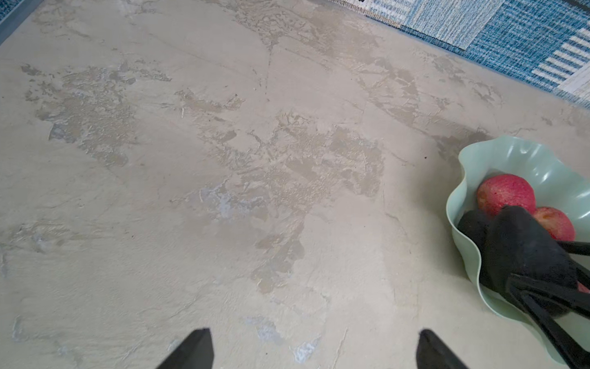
Point x=214, y=225 sits 11 in from the camera.
In the depth comparison of point x=543, y=255 and point x=3, y=56, the closer one is point x=543, y=255.
From the camera's viewpoint, the closer of point x=556, y=206 and point x=76, y=134 is point x=76, y=134.
As the crow flies, point x=432, y=108 to point x=543, y=255 is 10 in.
The Euclidean distance from point x=482, y=65 to point x=76, y=134 measures 25 in.
Between point x=432, y=108 and point x=482, y=65, the one that comes first in depth is point x=432, y=108.
In the real scene, point x=556, y=206 and point x=214, y=225 are separated by 16 in, point to point.
